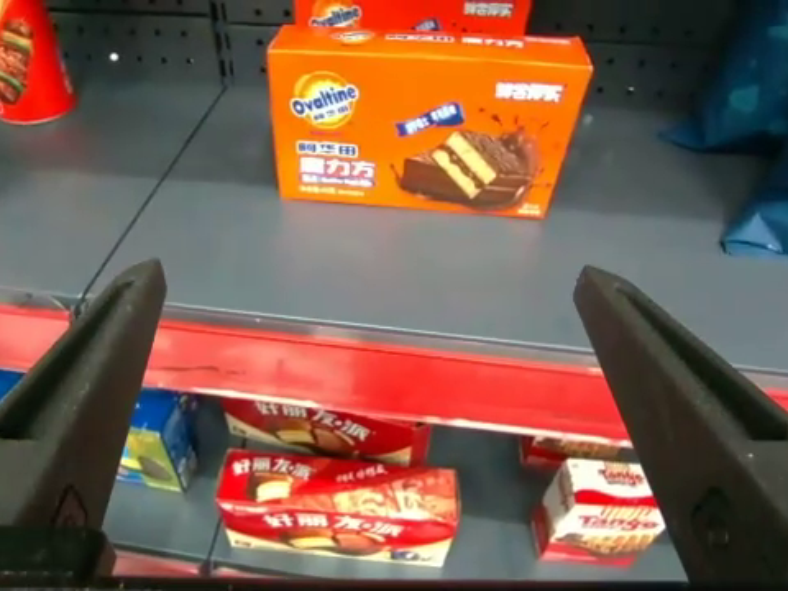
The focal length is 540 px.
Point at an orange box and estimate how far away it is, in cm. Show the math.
Position in the image: (424, 117)
Edge pixels: (270, 116), (574, 128)
Apparent span = √((574 − 270)² + (128 − 116)²) = 304 px
Actual span ≈ 18.9 cm
Distance from the camera = focal length × actual span / apparent span = 540 × 18.9 / 304 = 33.6 cm
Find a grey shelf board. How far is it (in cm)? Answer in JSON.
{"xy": [59, 178], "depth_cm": 39.0}
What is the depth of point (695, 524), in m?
0.08
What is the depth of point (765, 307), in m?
0.31
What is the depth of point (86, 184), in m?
0.38
